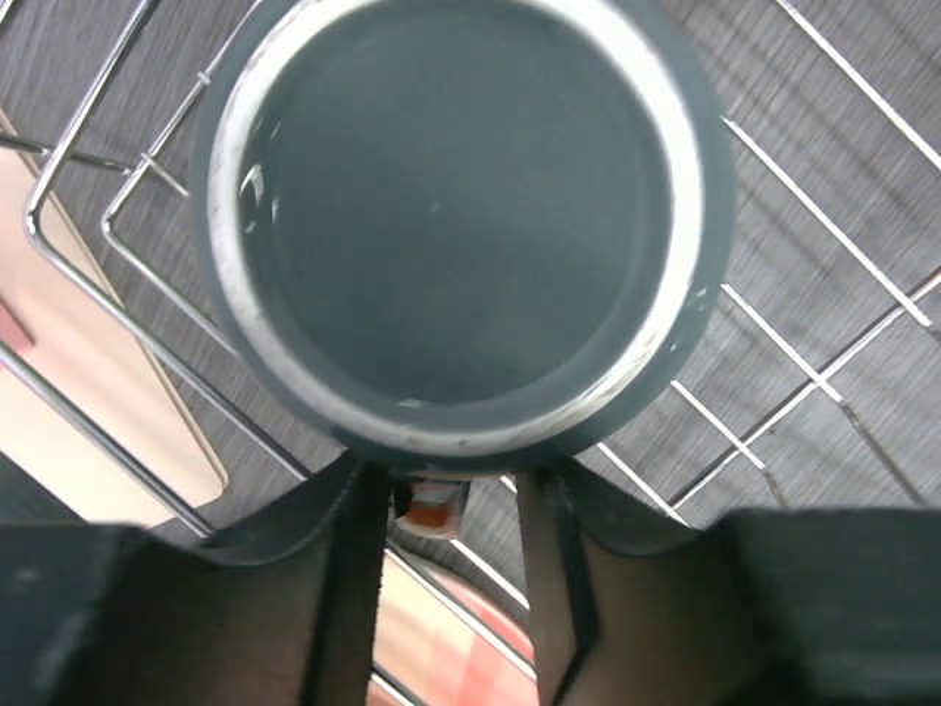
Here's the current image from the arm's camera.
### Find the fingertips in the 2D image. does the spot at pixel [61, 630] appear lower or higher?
Lower

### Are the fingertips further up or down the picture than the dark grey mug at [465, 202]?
Down

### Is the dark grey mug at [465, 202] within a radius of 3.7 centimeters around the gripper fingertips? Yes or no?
No

